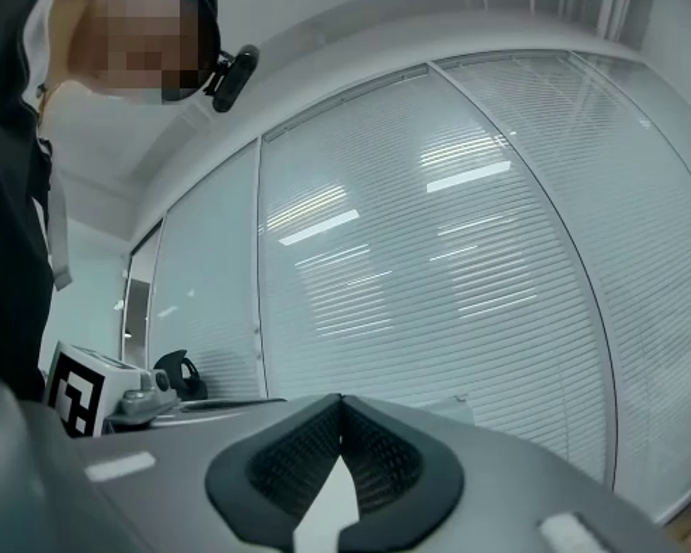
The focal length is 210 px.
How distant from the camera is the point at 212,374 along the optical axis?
0.809 m

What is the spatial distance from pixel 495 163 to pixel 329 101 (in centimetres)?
101.9

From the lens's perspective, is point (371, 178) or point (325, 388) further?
point (371, 178)

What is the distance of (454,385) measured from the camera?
1.657ft

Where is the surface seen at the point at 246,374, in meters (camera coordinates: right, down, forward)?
(-0.396, 0.387, 0.742)

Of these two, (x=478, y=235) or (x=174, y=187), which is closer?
(x=478, y=235)

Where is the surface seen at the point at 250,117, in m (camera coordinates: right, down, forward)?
(-0.762, -1.311, 1.416)

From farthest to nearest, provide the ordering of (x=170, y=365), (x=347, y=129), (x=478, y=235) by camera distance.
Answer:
(x=347, y=129), (x=170, y=365), (x=478, y=235)

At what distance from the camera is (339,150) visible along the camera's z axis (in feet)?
3.001

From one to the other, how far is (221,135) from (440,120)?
5.902 feet

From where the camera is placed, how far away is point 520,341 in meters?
0.468

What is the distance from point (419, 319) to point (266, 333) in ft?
1.832

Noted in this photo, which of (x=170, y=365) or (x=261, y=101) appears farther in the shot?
(x=261, y=101)

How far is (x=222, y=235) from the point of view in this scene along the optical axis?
1.040 meters

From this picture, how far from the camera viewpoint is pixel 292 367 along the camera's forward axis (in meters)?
0.687

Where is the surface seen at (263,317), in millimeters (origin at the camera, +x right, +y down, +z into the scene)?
(-324, 161, 786)

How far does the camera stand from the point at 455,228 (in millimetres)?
626

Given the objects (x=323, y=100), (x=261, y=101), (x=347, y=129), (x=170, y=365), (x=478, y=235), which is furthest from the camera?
(x=261, y=101)

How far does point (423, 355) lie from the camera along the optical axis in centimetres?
56.0

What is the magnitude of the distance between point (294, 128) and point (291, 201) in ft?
1.953

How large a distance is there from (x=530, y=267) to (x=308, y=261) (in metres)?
0.740

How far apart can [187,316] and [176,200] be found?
1.163 m

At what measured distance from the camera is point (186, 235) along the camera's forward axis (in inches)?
47.89
